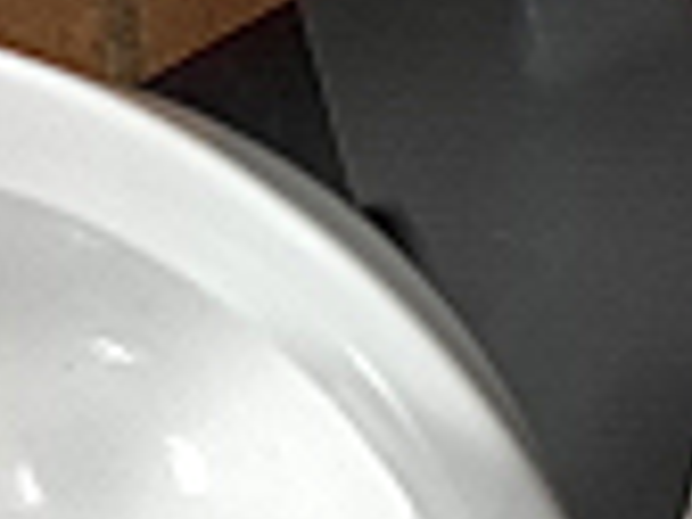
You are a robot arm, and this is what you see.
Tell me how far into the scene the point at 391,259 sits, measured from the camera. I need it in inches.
Somewhere near 4.8 in.

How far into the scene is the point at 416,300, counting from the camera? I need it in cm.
Estimated at 11.5 cm.

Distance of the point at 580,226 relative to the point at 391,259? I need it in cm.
Approximately 32.0 cm.

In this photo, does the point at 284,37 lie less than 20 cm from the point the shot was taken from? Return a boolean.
False

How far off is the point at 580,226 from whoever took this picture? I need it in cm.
It's roughly 41.6 cm from the lens.

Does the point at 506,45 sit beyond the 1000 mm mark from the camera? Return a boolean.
False

